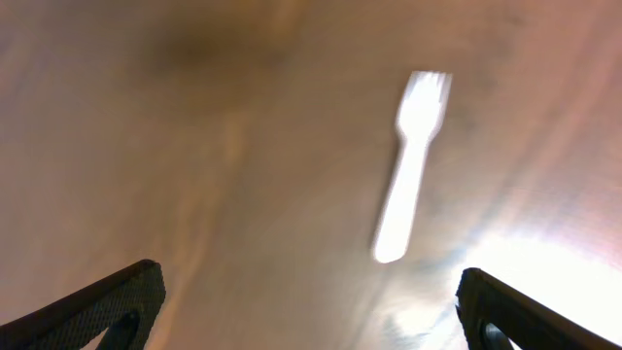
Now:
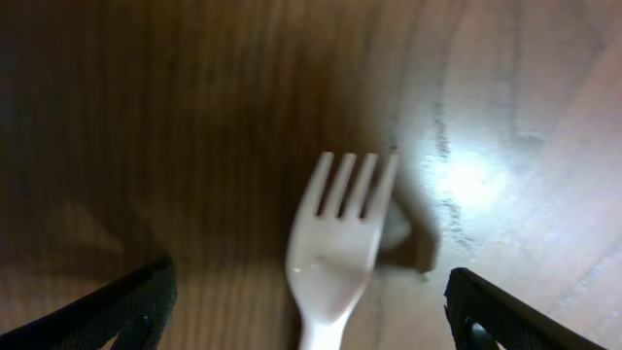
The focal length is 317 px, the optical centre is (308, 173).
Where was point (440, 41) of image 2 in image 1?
[455, 52]
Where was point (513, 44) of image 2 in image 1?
[479, 54]
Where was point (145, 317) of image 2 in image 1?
on the gripper
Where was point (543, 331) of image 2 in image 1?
on the gripper
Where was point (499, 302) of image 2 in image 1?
on the gripper
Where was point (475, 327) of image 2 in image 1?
on the gripper
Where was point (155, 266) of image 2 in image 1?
on the gripper
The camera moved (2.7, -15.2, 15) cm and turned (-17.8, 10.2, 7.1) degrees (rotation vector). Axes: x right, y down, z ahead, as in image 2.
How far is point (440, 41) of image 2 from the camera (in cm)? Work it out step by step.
Match in image 1: (455, 52)
Lens distortion: small
Corrected for the turn = (455, 52) rotated by (17.8, -10.2, -7.1) degrees = (388, -85)
Disparity in y = -85 - 41 = -126 px
Pixels from centre = -85 - 173 = -258 px
Depth = (focal length × move down - pixels from centre × move ahead) / disparity = (317 × (-15.2) - (-258) × 15) / (-126) = (-4818.4 - (-3870)) / (-126) = -948.4 / (-126) = 7.5 cm
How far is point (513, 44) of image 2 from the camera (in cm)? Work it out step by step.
Match in image 1: (479, 54)
Lens distortion: small
Corrected for the turn = (479, 54) rotated by (17.8, -10.2, -7.1) degrees = (413, -82)
Disparity in y = -82 - 44 = -126 px
Pixels from centre = -82 - 173 = -255 px
Depth = (focal length × move down - pixels from centre × move ahead) / disparity = (317 × (-15.2) - (-255) × 15) / (-126) = (-4818.4 - (-3825)) / (-126) = -993.4 / (-126) = 7.9 cm
